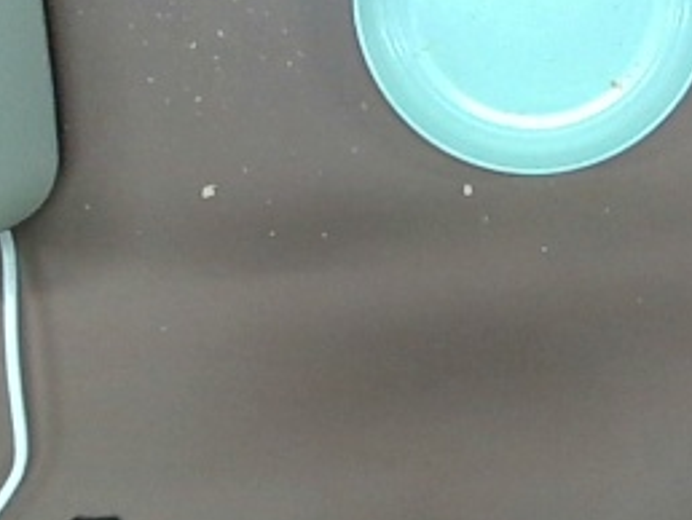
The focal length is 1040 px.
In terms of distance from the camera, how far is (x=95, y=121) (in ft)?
2.041

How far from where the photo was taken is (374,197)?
61.6 cm

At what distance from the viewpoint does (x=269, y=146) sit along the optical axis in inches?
24.18

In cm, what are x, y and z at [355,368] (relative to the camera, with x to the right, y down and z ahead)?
(0.7, 6.5, 64.9)

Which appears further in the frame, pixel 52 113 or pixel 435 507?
pixel 435 507

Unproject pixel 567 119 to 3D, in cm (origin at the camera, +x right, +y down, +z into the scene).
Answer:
(12.6, -8.0, 58.0)

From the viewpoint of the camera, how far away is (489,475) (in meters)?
0.660

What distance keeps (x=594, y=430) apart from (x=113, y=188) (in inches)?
12.74

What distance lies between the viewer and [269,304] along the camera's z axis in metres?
0.644

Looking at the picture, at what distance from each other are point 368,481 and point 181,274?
0.568ft

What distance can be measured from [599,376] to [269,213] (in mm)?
223

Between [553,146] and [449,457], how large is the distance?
0.686 ft

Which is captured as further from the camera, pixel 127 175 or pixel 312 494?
pixel 312 494

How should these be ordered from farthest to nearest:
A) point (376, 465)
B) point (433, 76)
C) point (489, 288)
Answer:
point (376, 465), point (489, 288), point (433, 76)

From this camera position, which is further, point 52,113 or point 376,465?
point 376,465

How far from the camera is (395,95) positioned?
1.888ft

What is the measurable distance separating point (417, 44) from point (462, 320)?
0.169 m

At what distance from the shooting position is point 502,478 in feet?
2.165

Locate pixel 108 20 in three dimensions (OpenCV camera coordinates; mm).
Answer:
(-133, -137, 603)

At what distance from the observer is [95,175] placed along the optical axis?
632 mm

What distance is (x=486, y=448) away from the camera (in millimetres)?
655

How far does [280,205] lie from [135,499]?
0.701 feet

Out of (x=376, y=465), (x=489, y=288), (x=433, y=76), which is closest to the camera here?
(x=433, y=76)
